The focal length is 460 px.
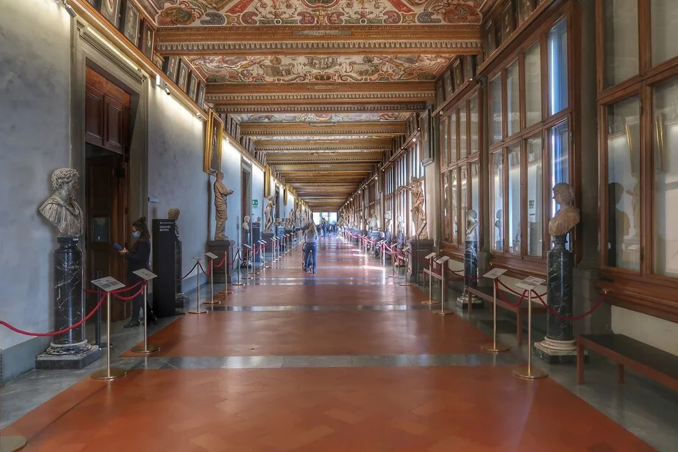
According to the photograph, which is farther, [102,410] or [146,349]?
[146,349]

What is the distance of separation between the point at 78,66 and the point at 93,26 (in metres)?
0.87

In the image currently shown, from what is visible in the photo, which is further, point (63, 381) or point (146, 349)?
point (146, 349)

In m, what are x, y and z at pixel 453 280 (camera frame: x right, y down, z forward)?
(2.56, 1.22, 10.38)

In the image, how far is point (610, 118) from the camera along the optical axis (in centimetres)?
521

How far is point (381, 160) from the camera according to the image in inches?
962

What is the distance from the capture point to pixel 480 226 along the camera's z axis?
355 inches

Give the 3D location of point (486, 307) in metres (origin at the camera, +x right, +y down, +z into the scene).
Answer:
(2.71, 1.50, 8.49)

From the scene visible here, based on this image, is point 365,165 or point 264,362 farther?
point 365,165

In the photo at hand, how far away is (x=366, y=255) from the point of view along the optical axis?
887 inches

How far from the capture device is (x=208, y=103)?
12519 mm

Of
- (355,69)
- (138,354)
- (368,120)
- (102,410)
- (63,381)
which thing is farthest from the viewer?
(368,120)

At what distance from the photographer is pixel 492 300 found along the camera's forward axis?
20.5ft

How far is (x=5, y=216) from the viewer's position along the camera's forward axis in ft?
15.1

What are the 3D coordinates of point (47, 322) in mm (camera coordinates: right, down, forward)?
(-3318, 1105, 5329)

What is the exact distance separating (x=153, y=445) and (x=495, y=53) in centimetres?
744

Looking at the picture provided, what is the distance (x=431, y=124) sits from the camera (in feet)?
42.0

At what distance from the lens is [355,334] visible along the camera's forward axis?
6456 mm

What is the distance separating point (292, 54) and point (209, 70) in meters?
3.35

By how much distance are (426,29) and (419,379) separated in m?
6.44

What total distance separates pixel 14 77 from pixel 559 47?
21.3 ft

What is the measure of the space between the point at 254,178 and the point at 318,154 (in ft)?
14.7

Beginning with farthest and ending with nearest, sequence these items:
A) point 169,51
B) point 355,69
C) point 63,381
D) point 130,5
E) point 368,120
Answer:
point 368,120 → point 355,69 → point 169,51 → point 130,5 → point 63,381
